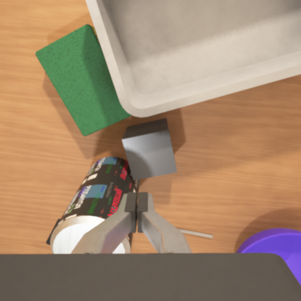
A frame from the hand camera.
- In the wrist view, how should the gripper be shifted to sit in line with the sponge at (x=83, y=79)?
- Left: 57 mm and up: 76 mm.
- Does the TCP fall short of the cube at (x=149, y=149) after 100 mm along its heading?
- No.
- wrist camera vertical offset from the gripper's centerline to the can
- Down: 17 mm.
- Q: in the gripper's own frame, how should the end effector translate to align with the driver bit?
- Right: 73 mm and down: 134 mm.
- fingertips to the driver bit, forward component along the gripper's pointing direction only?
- Around 121 mm.
